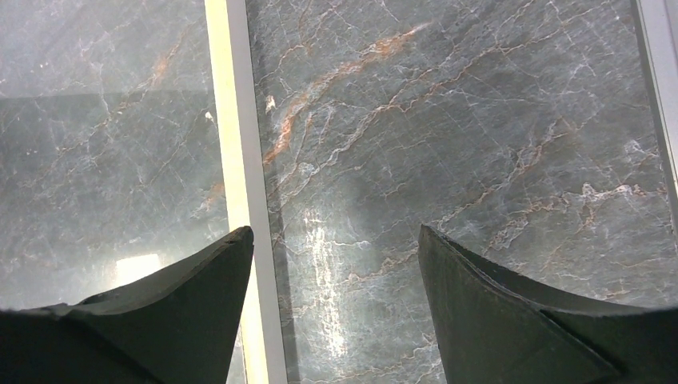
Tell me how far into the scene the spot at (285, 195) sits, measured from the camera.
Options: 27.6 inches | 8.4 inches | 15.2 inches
8.4 inches

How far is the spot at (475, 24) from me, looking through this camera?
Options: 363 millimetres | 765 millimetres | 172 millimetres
172 millimetres

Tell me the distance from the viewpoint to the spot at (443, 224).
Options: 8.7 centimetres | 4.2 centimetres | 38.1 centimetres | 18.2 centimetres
18.2 centimetres

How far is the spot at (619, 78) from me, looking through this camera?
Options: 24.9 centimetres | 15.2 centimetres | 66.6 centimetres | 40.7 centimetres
15.2 centimetres

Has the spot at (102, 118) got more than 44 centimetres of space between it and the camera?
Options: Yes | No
No

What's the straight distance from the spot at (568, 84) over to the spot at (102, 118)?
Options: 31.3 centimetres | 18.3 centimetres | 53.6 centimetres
31.3 centimetres

